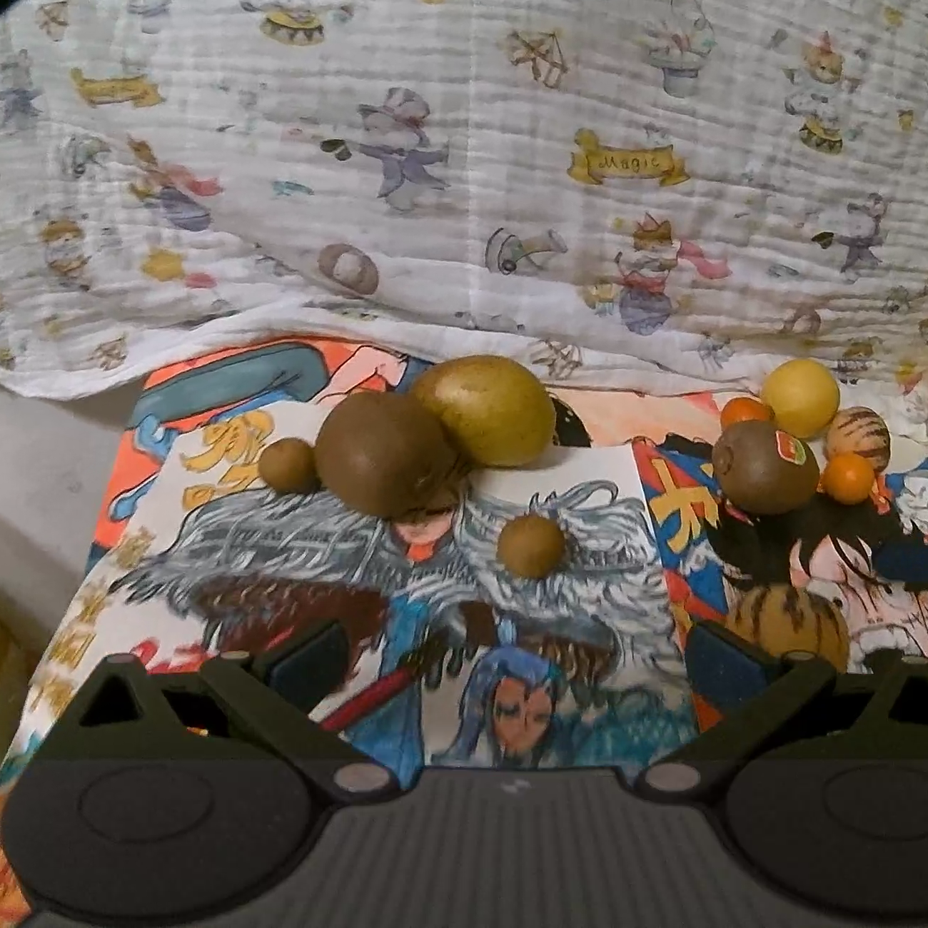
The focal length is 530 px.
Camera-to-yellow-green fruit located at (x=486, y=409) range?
244 mm, roughly.
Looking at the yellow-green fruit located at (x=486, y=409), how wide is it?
About 66 mm across.
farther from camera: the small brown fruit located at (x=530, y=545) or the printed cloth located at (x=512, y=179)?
Probably the printed cloth.
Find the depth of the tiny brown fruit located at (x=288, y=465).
The camera is 227 mm from the tiny brown fruit located at (x=288, y=465).
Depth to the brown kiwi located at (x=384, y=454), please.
I'd say 215 mm.
